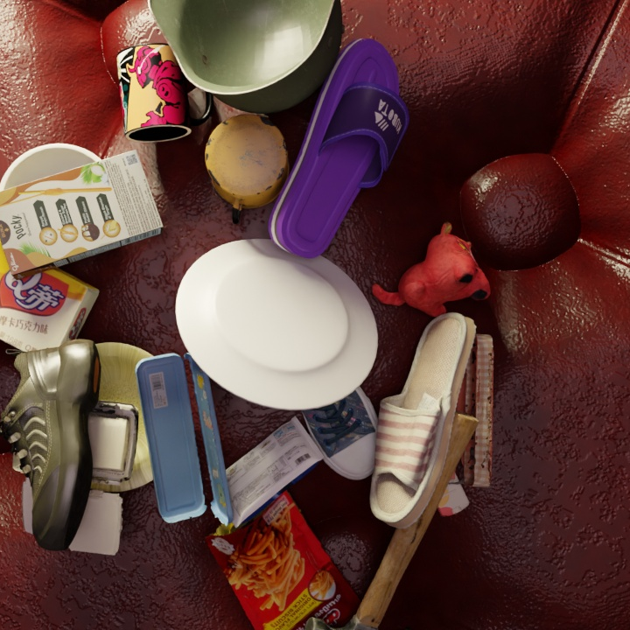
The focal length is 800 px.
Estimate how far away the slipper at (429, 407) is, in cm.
92.9
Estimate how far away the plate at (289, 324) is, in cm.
93.1
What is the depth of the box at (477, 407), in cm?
96.5
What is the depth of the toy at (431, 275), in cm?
98.1
